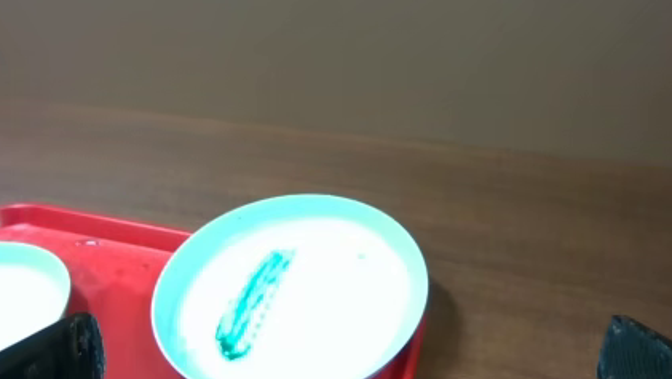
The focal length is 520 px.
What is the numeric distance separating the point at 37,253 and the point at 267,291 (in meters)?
0.184

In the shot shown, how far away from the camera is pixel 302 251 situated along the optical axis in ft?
1.328

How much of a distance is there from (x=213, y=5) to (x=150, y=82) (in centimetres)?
15.2

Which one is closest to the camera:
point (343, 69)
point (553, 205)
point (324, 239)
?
point (324, 239)

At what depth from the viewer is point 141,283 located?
40.2cm

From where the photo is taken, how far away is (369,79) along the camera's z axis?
614 mm

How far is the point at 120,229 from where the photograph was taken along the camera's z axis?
45.5 cm

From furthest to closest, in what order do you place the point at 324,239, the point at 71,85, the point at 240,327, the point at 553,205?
the point at 71,85 → the point at 553,205 → the point at 324,239 → the point at 240,327

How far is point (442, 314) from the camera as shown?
0.370 m

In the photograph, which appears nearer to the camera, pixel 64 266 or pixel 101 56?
pixel 64 266

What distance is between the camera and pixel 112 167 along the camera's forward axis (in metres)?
0.580

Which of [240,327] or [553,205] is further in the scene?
[553,205]

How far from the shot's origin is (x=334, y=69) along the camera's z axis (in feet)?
2.038

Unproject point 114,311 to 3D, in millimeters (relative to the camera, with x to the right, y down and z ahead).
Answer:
(-156, 85, 376)

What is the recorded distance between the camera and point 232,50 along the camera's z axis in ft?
2.129

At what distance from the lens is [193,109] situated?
70.7 centimetres

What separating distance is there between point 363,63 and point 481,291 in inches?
12.70

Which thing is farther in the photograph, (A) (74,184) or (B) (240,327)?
(A) (74,184)

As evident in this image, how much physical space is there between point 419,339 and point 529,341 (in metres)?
0.074

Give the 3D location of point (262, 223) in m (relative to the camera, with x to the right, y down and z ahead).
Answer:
(-0.059, 0.026, 0.424)

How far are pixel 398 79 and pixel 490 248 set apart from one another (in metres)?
0.252

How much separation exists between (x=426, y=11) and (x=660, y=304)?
36.1 centimetres

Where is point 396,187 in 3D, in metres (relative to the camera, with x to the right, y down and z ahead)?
(0.062, -0.002, 0.530)
